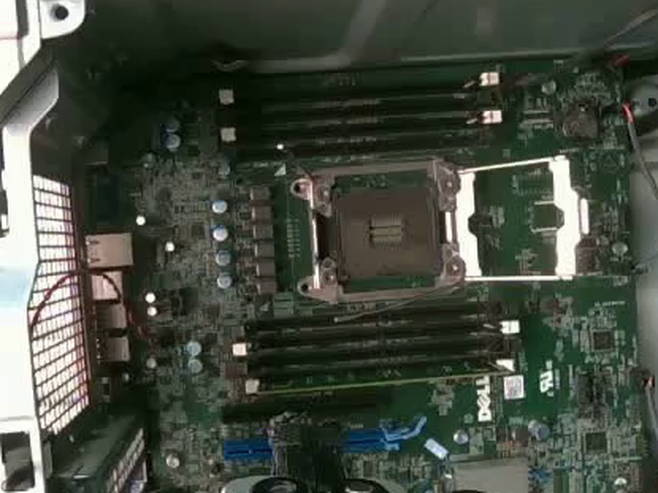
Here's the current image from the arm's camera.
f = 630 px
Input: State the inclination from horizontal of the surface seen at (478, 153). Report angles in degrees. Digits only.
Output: 7
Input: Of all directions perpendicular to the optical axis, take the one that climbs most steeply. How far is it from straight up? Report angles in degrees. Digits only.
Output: 84
